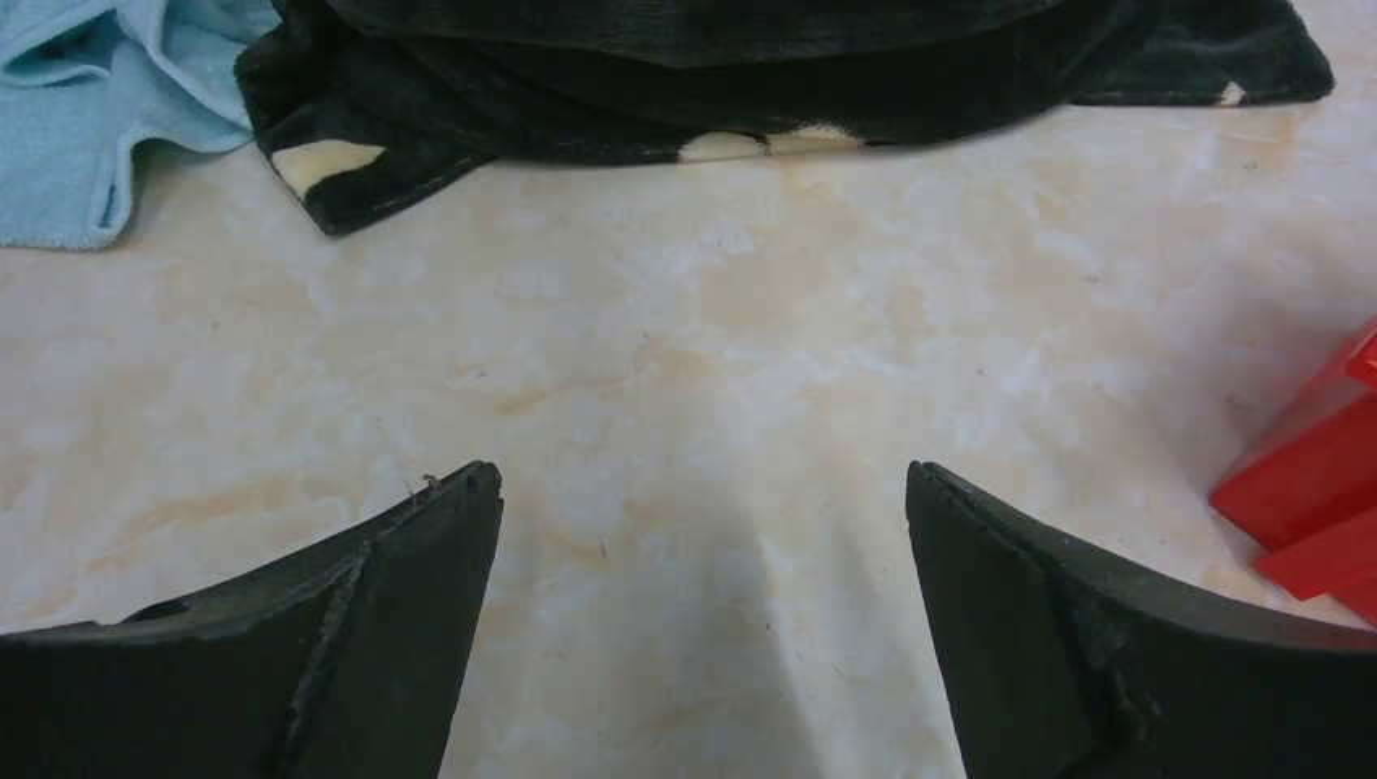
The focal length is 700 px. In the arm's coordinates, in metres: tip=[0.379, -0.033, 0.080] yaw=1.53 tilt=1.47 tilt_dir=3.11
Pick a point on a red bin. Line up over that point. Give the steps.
Red bin: at (1293, 494)
Where the gripper would land: (714, 583)
Offset right in the image ≈ 0.154 m
Offset up in the image ≈ 0.012 m
Image right, in the arm's axes = (cos(yaw), sin(yaw)) = (cos(1.53), sin(1.53)) = (0.041, 0.999)
Image up, in the arm's axes = (-sin(yaw), cos(yaw)) = (-0.999, 0.041)
Move = offset right × image right + offset up × image up = 0.154 × (0.041, 0.999) + 0.012 × (-0.999, 0.041) = (-0.006, 0.154) m
Target = tip + move = (0.379, -0.033) + (-0.006, 0.154) = (0.373, 0.121) m
Distance to move = √((-0.006)² + 0.154²) = 0.154 m
Lined up to begin with (within 0.02 m)? 0.154 ≥ 0.02, so no
